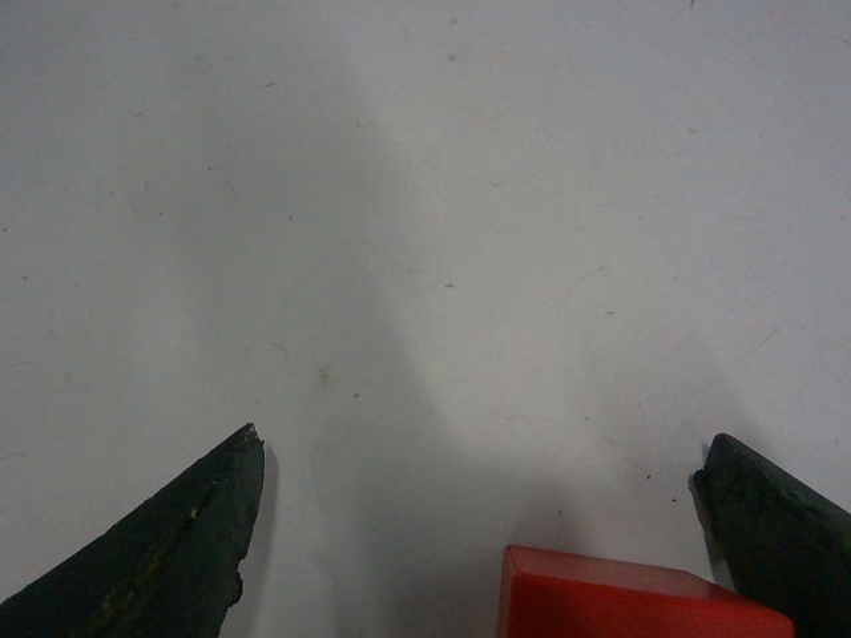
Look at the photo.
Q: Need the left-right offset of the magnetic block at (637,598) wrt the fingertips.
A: right by 1.8 cm
